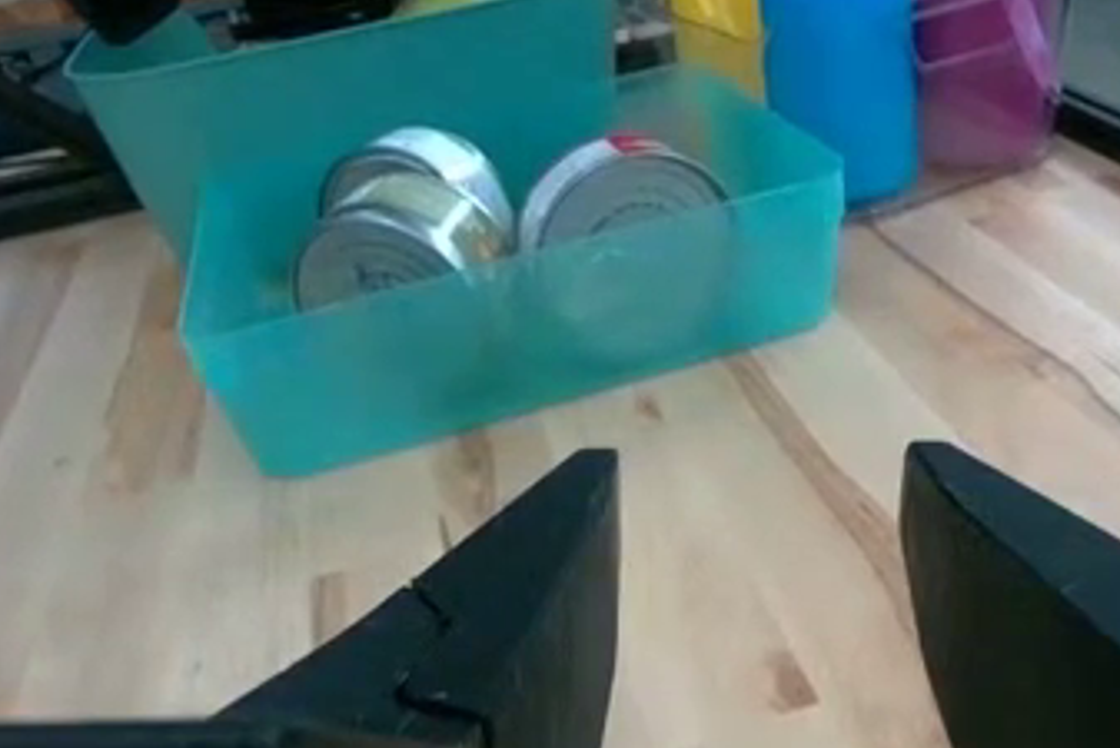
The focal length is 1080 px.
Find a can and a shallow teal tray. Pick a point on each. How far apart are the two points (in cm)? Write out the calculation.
Can: pixel (407, 231), depth ~ 39.4 cm
Shallow teal tray: pixel (201, 111), depth ~ 50.1 cm
Difference in the image plane ~ 14.0 cm
Depth difference = 50.1 - 39.4 = 10.7 cm
Total distance = sqrt(difference in the image plane**2 + depth difference**2) = sqrt(14.0**2 + 10.7**2) = 17.6 cm
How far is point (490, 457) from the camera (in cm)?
39.9
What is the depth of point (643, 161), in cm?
41.7
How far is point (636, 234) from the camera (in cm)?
38.8
